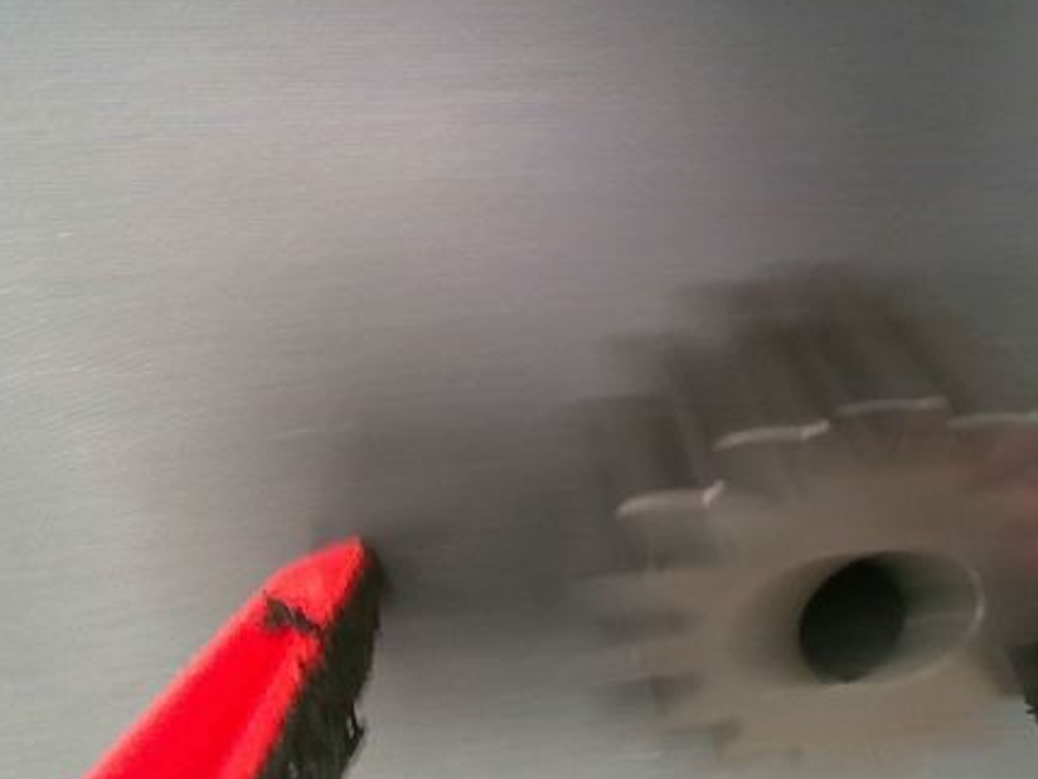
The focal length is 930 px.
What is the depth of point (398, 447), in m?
0.091
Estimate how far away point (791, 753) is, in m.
0.083
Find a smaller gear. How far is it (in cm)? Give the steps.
Pixel: (854, 569)
Opposite edges: (607, 409), (1007, 670)
Apparent span = √((1007 − 607)² + (670 − 409)²) = 478 px
Physical span ≈ 4.3 cm
Depth = focal length × physical span / apparent span = 930 × 4.3 / 478 = 8.4 cm
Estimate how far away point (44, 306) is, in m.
0.081
